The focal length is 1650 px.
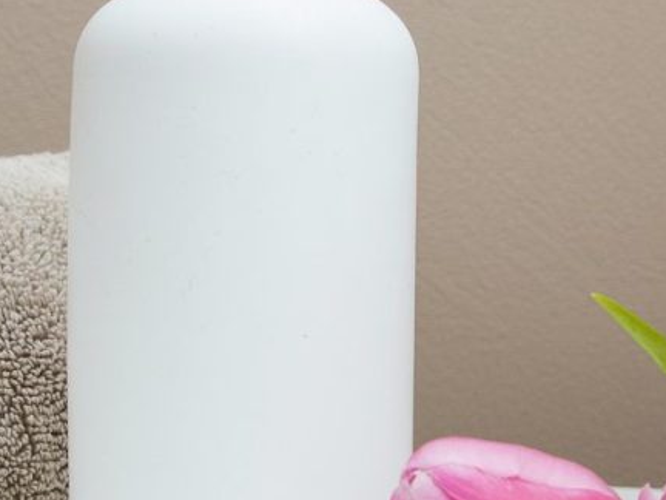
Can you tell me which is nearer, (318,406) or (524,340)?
(318,406)

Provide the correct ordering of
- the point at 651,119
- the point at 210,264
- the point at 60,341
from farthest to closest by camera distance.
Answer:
1. the point at 651,119
2. the point at 60,341
3. the point at 210,264

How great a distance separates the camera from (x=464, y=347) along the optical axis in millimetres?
850

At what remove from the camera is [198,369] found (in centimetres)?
44

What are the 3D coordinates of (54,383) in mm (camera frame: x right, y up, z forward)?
(-95, -46, 557)

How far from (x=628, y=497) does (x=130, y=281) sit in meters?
0.37

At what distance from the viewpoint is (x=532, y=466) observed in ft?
1.28

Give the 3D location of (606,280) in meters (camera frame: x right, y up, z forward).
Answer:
(0.14, -0.02, 0.85)

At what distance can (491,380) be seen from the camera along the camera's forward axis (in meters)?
0.85

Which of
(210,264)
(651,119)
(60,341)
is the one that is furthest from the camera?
(651,119)

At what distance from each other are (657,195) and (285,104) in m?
0.44

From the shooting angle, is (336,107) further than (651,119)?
No

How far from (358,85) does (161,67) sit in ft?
0.18

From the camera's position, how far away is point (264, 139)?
0.44 metres

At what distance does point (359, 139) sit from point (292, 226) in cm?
3

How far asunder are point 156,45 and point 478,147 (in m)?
0.43

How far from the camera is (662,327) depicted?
0.85m

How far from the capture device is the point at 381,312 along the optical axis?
0.46 meters

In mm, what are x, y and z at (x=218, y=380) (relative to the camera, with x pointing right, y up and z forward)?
(-31, -35, 440)

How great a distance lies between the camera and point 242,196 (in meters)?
0.44

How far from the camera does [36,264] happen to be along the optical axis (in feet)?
1.88

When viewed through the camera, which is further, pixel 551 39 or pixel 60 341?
pixel 551 39

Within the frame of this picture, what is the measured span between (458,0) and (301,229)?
43 centimetres
